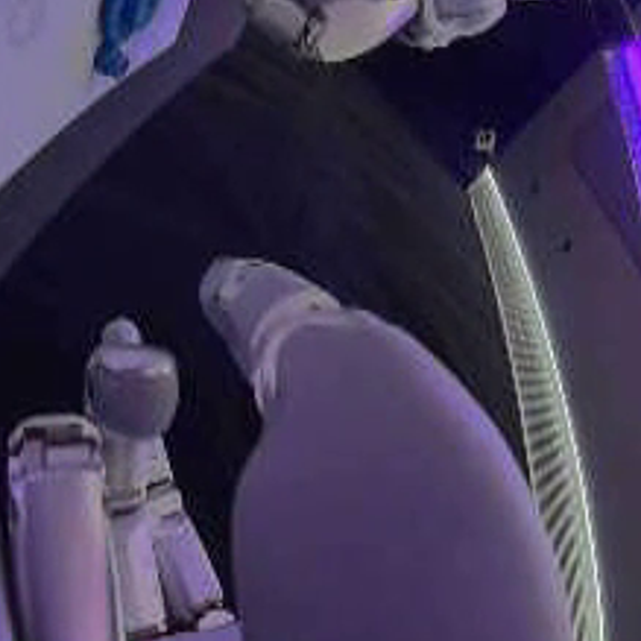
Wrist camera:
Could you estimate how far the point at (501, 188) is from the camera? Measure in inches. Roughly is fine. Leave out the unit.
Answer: 127
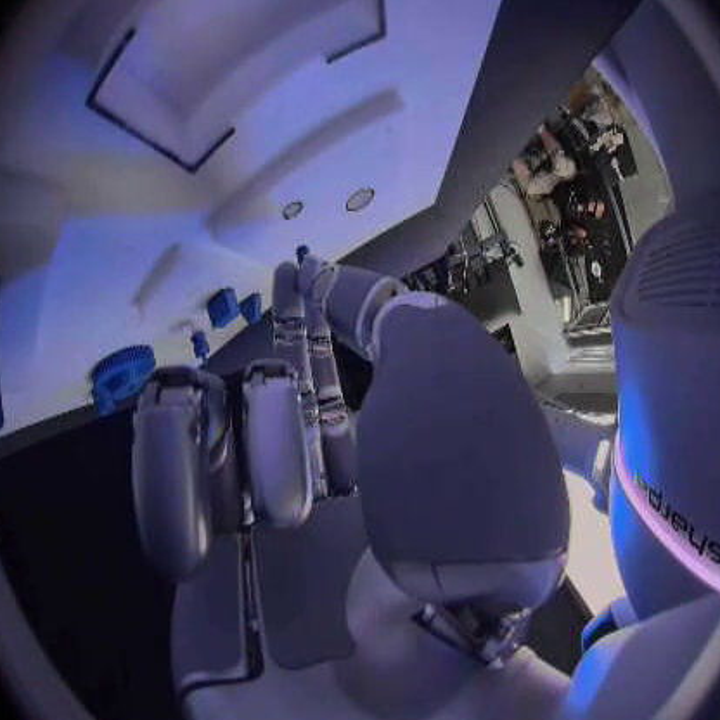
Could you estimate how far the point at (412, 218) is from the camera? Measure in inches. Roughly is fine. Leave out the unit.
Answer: 10
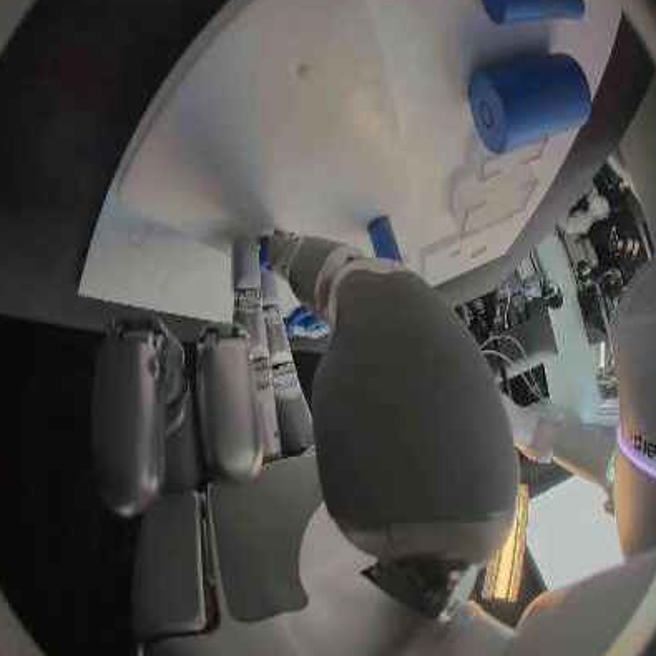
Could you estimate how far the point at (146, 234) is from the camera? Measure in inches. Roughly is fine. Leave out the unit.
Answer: 4
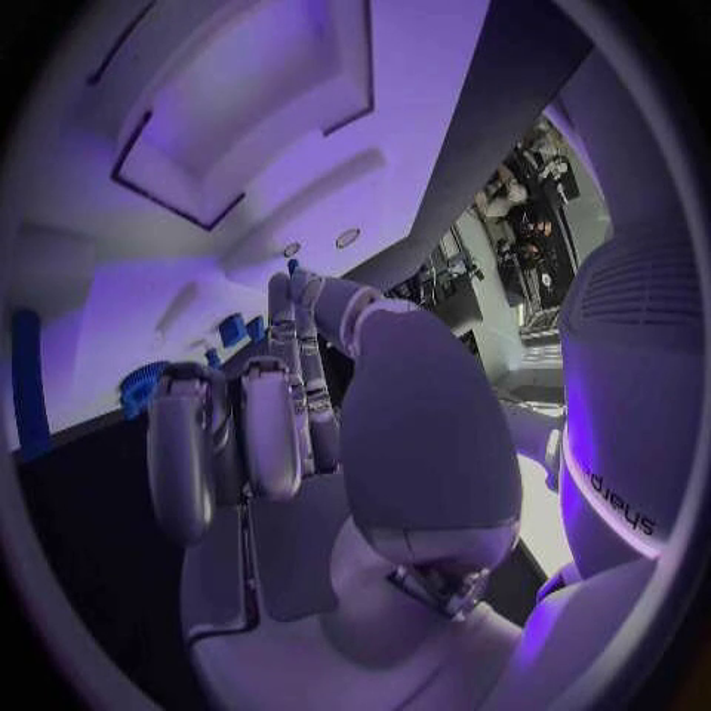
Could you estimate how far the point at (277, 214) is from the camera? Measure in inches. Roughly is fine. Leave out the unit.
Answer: 4
